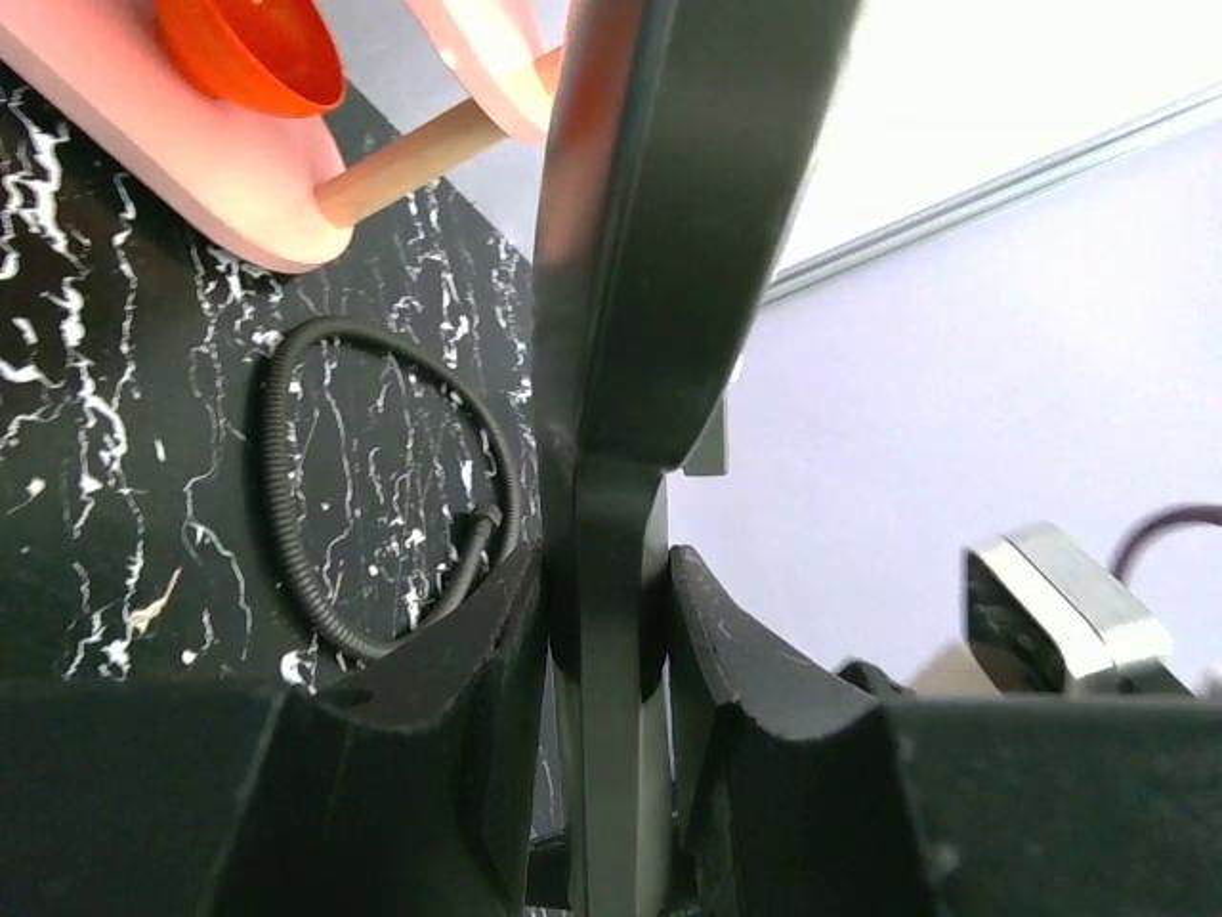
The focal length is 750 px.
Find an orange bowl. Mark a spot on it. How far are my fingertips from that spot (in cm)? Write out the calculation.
Where the fingertips would meet: pixel (604, 562), depth ≈ 14.9 cm
Orange bowl: pixel (239, 52), depth ≈ 36.0 cm
Ahead = object depth − fingertip depth = 36.0 − 14.9 = 21.1 cm
Right of the fingertips ≈ -18.1 cm
Down from the fingertips ≈ -22.1 cm
Total distance = √(ahead² + right² + down²) = √(21.1² + (-18.1)² + (-22.1)²) = 35.5 cm
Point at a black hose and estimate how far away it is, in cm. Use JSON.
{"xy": [302, 577], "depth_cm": 37.7}
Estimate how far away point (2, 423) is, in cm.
28.0
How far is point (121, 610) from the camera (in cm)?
29.7
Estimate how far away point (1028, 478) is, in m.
0.832
